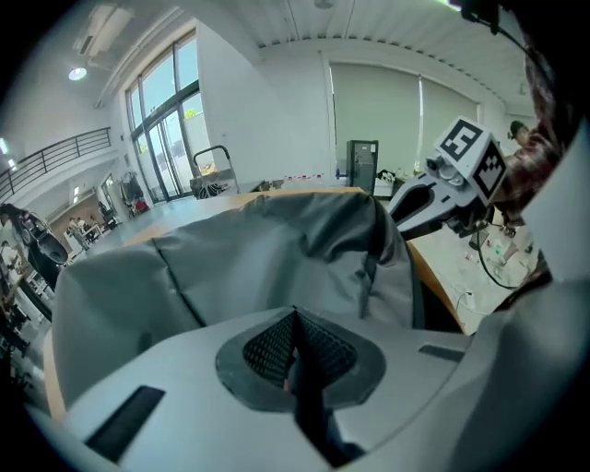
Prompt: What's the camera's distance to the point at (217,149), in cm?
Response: 237.6 cm

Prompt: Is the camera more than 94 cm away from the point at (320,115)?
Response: Yes

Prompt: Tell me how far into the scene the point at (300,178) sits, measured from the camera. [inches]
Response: 101.2 in

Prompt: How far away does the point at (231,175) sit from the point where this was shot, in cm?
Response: 165.0 cm

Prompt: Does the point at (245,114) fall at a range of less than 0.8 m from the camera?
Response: No

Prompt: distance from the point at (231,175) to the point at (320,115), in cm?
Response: 179.2 cm

